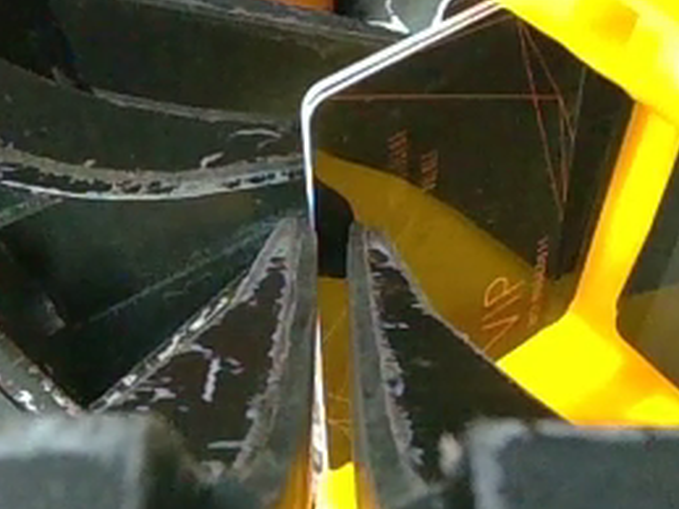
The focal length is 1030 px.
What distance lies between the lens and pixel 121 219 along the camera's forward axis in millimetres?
148

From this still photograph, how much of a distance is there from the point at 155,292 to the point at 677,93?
0.287ft

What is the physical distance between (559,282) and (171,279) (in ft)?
0.23

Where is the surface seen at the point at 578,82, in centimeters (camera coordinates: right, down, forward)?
(3.6, -2.6, 15.3)

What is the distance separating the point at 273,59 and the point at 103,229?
0.05m

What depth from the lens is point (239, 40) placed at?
172 mm

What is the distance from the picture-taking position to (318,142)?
0.14m

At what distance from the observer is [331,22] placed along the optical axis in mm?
182

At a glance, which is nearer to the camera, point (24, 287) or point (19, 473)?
point (19, 473)

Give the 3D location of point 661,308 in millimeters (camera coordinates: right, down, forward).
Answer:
(63, 10, 203)

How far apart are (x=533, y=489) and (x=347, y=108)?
0.336 feet

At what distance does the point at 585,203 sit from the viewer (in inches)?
6.92

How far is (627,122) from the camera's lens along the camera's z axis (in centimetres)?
17.0

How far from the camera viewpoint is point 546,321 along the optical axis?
197 mm

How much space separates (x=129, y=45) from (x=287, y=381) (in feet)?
0.30

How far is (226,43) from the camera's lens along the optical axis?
172mm

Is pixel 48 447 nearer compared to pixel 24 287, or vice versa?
pixel 48 447

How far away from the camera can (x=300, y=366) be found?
97 mm

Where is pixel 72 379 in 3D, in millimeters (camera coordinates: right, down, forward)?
(-38, 17, 151)

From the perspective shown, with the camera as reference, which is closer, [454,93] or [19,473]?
[19,473]
